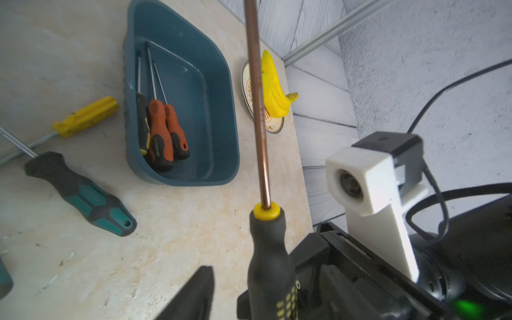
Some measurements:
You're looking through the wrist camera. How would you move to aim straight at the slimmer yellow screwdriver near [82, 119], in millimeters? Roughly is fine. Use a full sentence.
You point straight at the slimmer yellow screwdriver near [82, 119] after moving 202 millimetres to the left and 44 millimetres up.

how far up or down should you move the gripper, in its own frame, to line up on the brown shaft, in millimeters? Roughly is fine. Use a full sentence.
To line the gripper up with the brown shaft in its own frame, it must move 88 millimetres up.

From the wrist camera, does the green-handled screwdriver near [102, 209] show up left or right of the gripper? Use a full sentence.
Aligning the TCP with the green-handled screwdriver near [102, 209] requires a shift to the left.

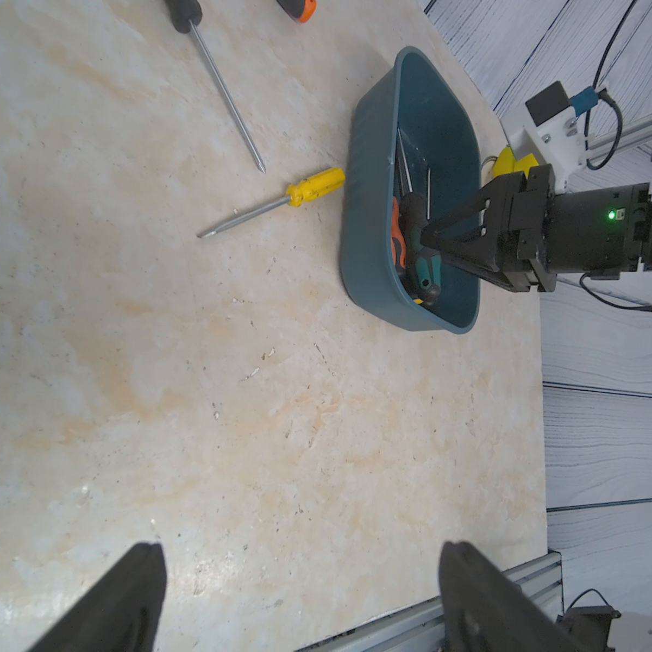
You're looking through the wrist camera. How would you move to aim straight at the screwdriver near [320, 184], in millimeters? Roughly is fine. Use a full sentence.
You point straight at the screwdriver near [320, 184] after moving 27 millimetres to the right and 60 millimetres up.

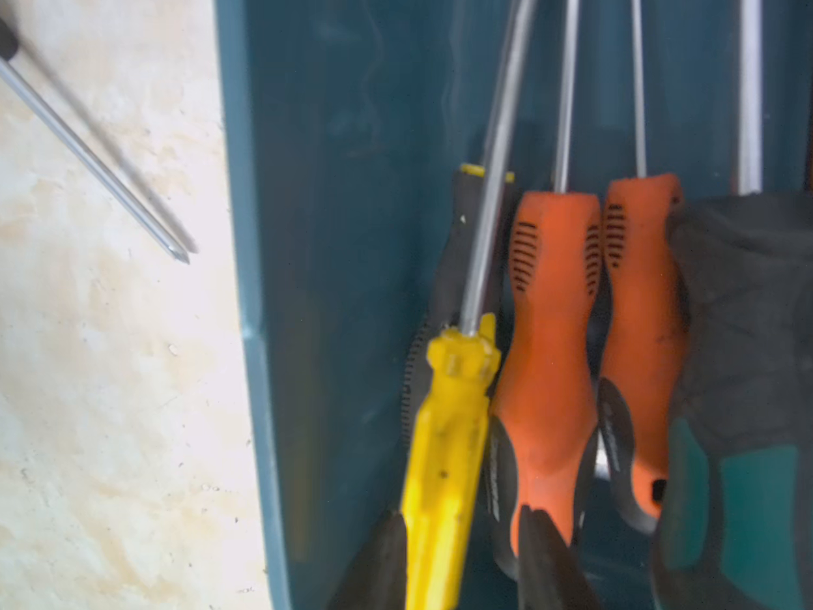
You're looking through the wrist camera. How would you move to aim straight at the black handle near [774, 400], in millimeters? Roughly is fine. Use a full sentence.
You point straight at the black handle near [774, 400] after moving 54 millimetres to the right and 34 millimetres up.

